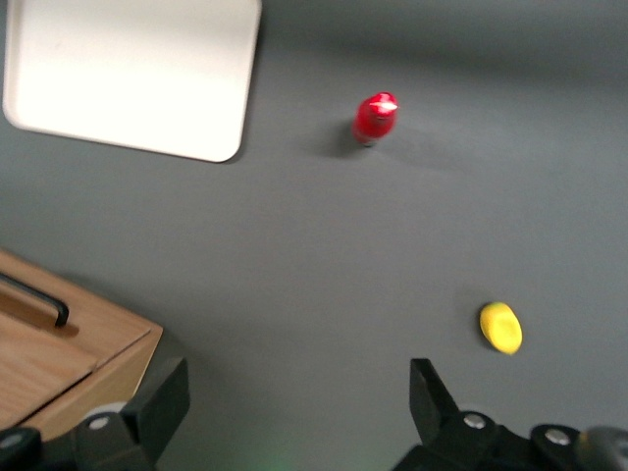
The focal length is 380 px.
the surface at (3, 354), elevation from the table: 23 cm
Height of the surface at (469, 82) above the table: 0 cm
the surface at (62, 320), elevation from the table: 13 cm
